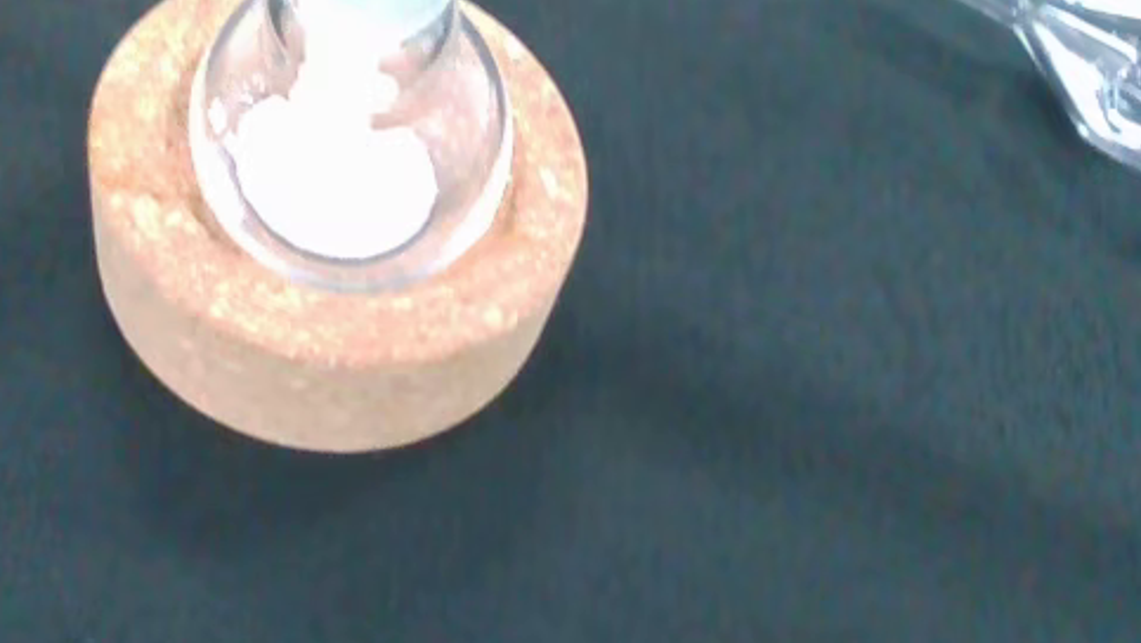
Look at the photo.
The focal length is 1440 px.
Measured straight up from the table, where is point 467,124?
Roughly 0.041m
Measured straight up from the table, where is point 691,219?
Roughly 0.000m
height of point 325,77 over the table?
Roughly 0.051m
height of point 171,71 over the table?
Roughly 0.031m
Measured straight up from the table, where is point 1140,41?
Roughly 0.017m
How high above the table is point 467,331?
Roughly 0.029m
